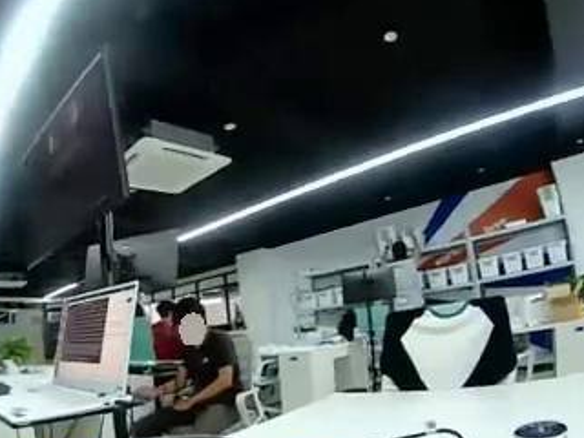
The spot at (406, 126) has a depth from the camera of 383.7 cm.
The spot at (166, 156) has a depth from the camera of 320.6 cm.
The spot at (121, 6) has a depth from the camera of 184.8 cm.
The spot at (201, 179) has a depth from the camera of 415.4 cm.
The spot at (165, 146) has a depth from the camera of 306.7 cm.
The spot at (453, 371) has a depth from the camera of 109.0 cm.
